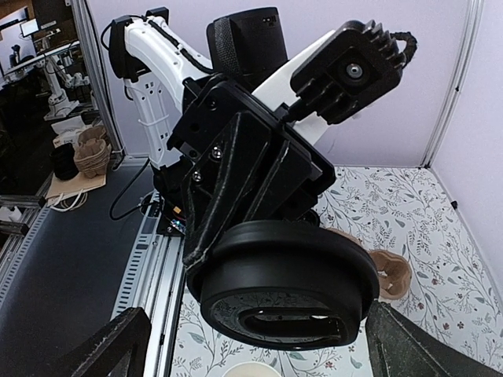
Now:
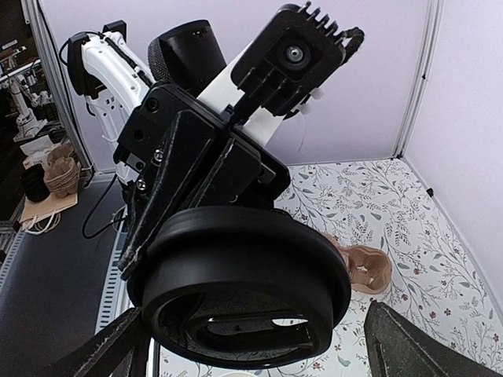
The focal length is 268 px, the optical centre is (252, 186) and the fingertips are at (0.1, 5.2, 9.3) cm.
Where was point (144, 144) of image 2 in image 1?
[200, 136]
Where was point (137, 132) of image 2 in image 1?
[193, 124]
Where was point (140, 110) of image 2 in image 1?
[199, 106]
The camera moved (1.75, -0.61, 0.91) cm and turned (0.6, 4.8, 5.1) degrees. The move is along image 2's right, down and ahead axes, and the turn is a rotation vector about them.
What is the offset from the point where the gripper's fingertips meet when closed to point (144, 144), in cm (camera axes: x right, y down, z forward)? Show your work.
Same point in image 1: (200, 136)
Lens distortion: too large to triangulate
Depth: about 14.7 cm
Right of the camera: about -6.3 cm
Down from the camera: about -2.5 cm
From the fingertips = (right, down, depth) - fingertips = (-6.3, -2.5, 14.7) - (0.1, 5.2, 9.3) = (-6.4, -7.7, 5.4) cm
Between the fingers? no
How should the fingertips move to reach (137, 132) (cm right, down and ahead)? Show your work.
Same point in image 1: (193, 124)
Lens distortion: too large to triangulate
Depth: about 14.7 cm
Right of the camera: about -6.8 cm
Down from the camera: about -3.2 cm
From the fingertips = (right, down, depth) - fingertips = (-6.8, -3.2, 14.7) - (0.1, 5.2, 9.3) = (-6.9, -8.4, 5.4) cm
Between the fingers? no
